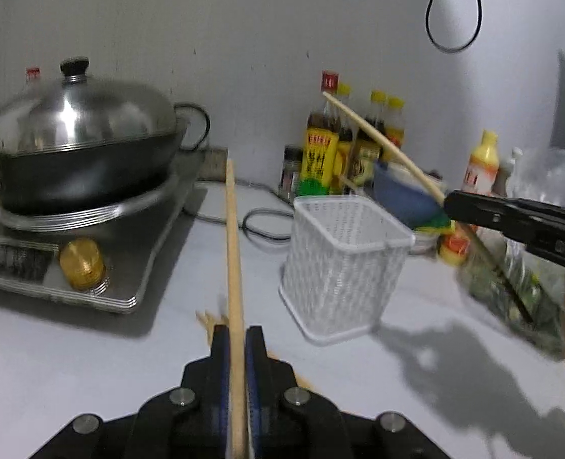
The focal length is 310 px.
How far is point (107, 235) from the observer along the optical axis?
0.924ft

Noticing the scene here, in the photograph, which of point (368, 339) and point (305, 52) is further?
point (305, 52)

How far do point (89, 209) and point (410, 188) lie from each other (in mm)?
448

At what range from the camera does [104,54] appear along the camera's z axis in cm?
51.4

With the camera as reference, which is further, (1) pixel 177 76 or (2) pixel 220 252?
(1) pixel 177 76

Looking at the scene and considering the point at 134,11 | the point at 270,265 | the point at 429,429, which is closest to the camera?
the point at 429,429

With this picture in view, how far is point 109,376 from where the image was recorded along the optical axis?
0.223 metres

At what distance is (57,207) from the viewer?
0.278 metres

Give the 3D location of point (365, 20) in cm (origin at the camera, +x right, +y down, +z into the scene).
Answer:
(19.7, -44.8, 54.3)

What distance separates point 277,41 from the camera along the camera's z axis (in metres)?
0.556

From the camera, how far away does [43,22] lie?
43.6cm

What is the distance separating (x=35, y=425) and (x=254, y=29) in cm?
70.5

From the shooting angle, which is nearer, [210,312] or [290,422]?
[290,422]

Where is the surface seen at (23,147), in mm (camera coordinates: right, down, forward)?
(-261, -93, 230)

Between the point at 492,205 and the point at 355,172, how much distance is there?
47.3 cm

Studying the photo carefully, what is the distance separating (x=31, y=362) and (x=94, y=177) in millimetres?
203

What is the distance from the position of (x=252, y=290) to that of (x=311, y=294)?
93mm

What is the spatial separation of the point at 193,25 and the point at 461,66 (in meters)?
0.620

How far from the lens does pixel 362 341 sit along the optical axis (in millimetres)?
316

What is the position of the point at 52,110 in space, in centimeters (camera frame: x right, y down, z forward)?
(-24.1, -13.8, 25.1)

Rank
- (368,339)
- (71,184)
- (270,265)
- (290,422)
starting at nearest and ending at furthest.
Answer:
(290,422), (71,184), (368,339), (270,265)

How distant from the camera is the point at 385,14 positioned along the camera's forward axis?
1.759ft

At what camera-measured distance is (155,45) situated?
1.728ft
